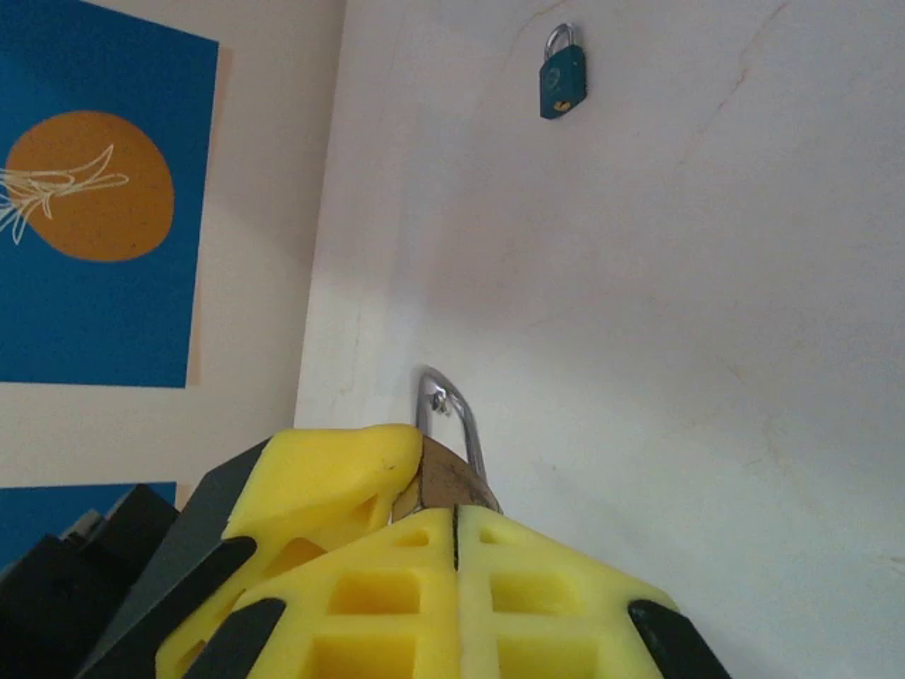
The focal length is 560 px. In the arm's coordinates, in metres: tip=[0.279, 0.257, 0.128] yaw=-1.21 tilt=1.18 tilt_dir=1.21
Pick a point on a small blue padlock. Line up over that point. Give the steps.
Small blue padlock: at (563, 71)
Where the gripper would land: (835, 507)
Error right in the picture ~ -0.087 m
Error up in the picture ~ 0.186 m
Picture right, in the arm's axes = (cos(yaw), sin(yaw)) = (cos(-1.21), sin(-1.21)) = (0.353, -0.936)
Picture up, in the arm's axes = (-sin(yaw), cos(yaw)) = (0.936, 0.353)
Move = error right * picture right + error up * picture up = -0.087 * (0.353, -0.936) + 0.186 * (0.936, 0.353) = (0.143, 0.147) m
Goal = tip + move = (0.279, 0.257) + (0.143, 0.147) = (0.422, 0.404) m
Distance to move = sqrt(0.143**2 + 0.147**2) = 0.205 m
Lined up before the move (within 0.02 m)? 0.205 >= 0.02, so no
